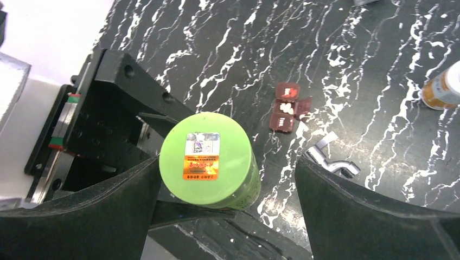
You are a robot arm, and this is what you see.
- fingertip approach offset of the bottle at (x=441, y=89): 16 centimetres
